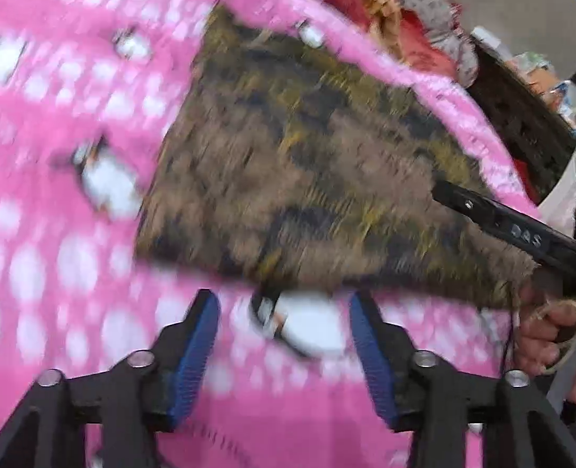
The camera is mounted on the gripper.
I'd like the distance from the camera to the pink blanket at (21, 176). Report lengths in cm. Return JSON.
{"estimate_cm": 10.9}
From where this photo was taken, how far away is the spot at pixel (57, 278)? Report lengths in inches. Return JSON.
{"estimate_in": 4.0}
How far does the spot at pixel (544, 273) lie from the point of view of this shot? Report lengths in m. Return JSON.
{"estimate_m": 0.173}
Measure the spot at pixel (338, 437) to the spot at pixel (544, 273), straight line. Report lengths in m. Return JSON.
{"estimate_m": 0.174}
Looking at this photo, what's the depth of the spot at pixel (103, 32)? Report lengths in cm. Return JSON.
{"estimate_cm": 18.5}
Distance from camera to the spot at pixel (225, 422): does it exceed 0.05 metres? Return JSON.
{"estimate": true}
